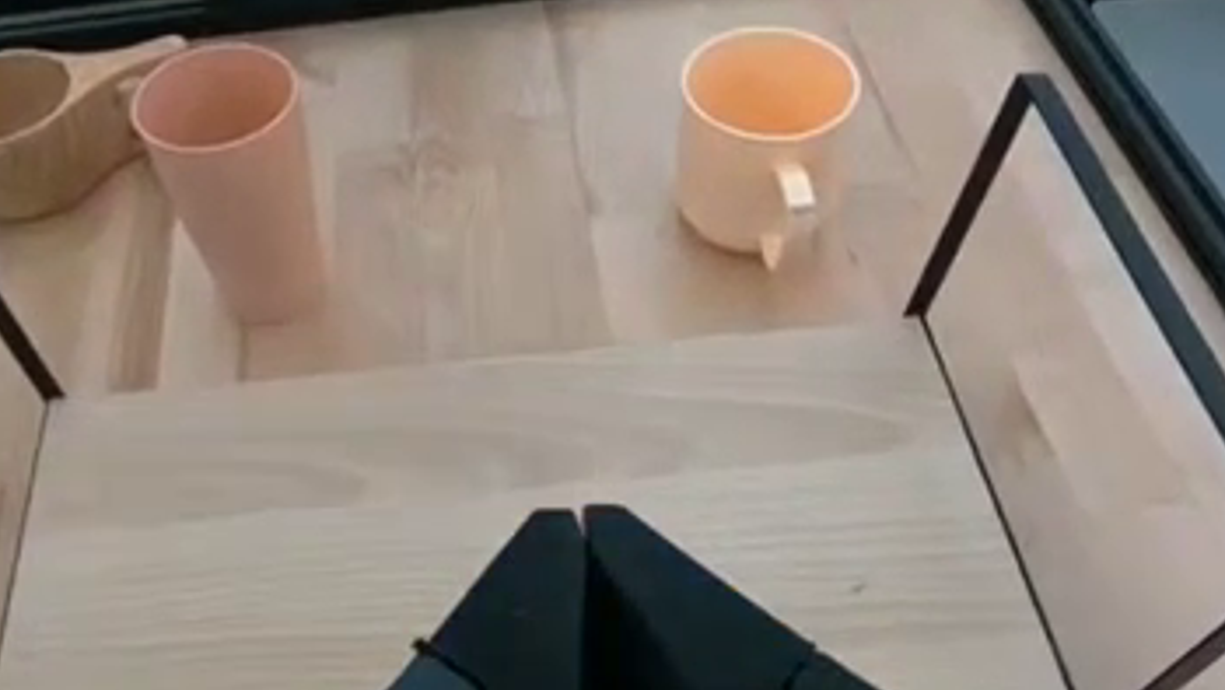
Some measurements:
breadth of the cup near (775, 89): 0.072 m
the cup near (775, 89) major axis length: 0.114 m
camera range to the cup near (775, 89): 0.574 m
